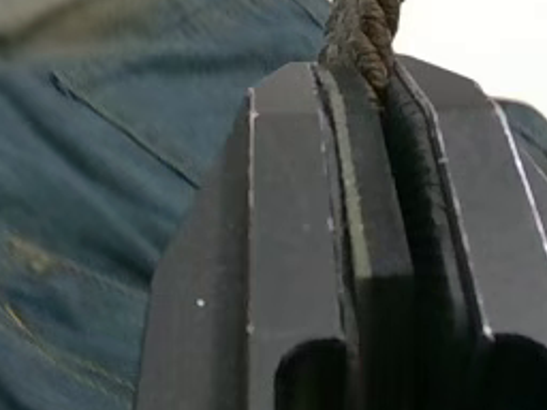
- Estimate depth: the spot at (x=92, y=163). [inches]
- Roughly 12.2 in
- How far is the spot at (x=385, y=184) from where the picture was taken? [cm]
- Roughly 7.0 cm
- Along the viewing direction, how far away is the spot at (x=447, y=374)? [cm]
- Roughly 6.3 cm
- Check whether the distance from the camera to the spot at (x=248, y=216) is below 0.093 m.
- Yep
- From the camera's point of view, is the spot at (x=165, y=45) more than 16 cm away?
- Yep
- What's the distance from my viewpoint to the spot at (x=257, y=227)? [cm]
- Roughly 6.5 cm
